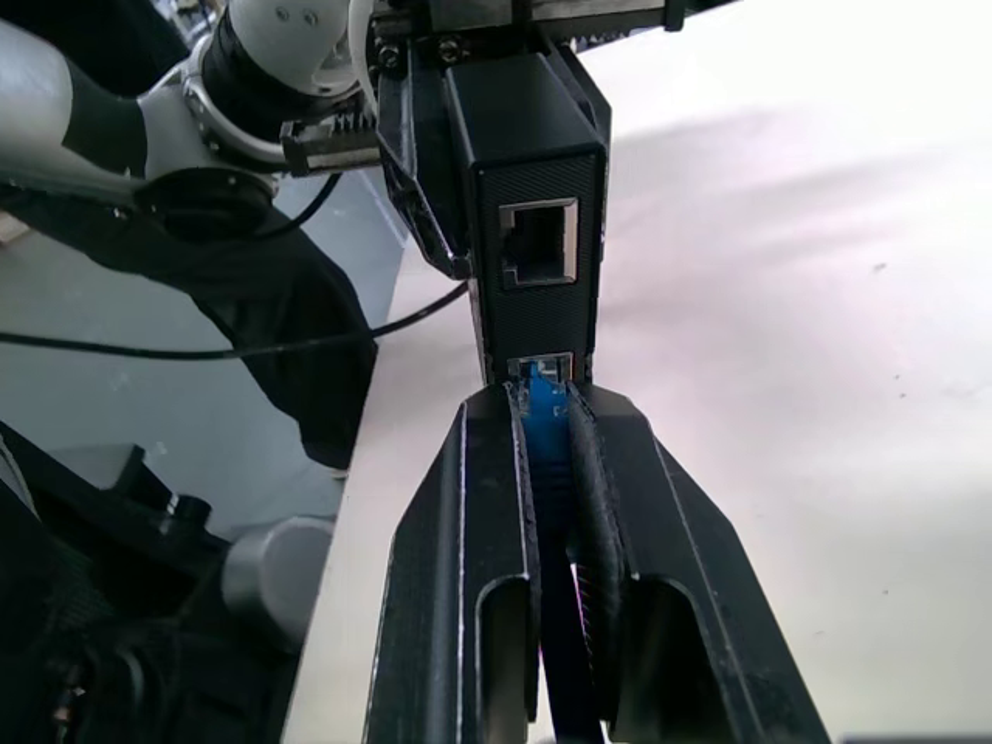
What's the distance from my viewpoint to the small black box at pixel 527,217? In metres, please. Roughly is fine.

0.09 metres

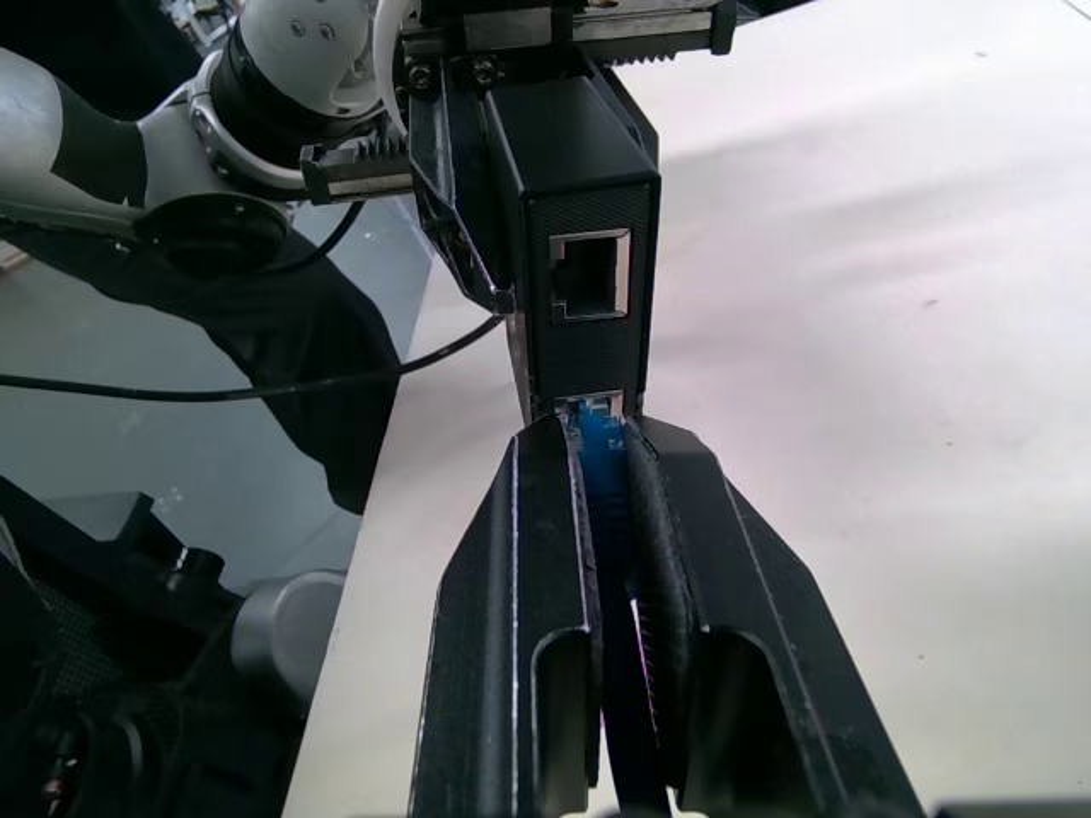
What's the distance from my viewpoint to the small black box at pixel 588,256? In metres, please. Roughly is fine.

0.10 metres

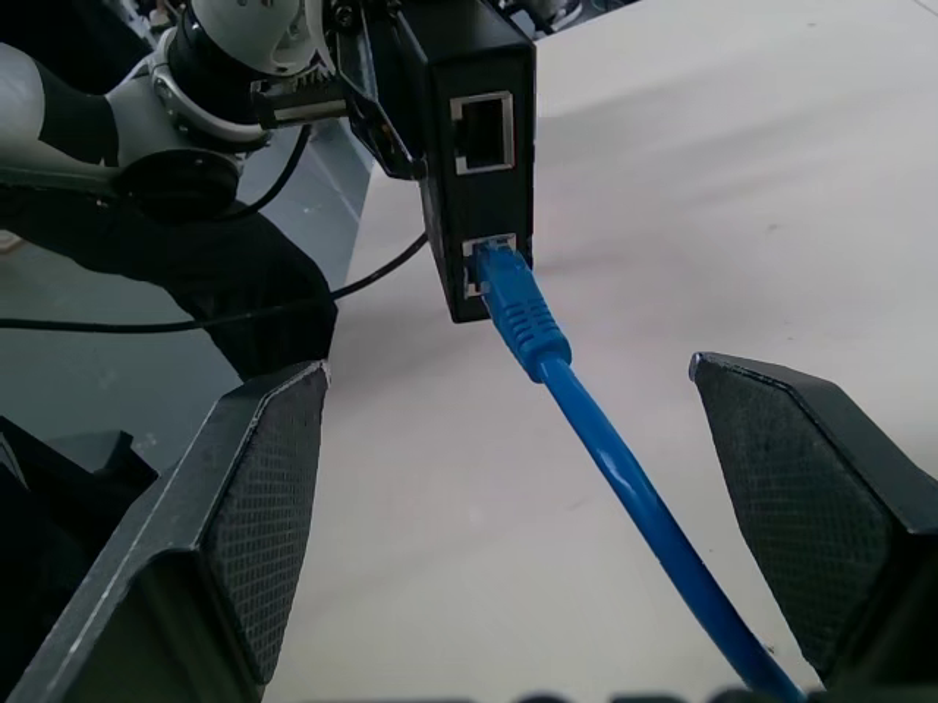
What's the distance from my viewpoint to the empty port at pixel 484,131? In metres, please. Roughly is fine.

0.12 metres

